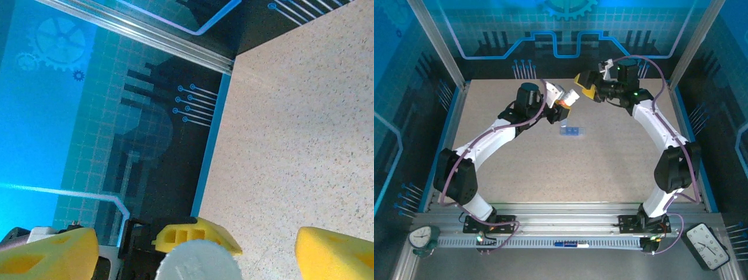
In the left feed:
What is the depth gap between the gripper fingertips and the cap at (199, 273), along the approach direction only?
The cap at (199, 273) lies ahead of the gripper tips, along the gripper axis, by 9 millimetres.
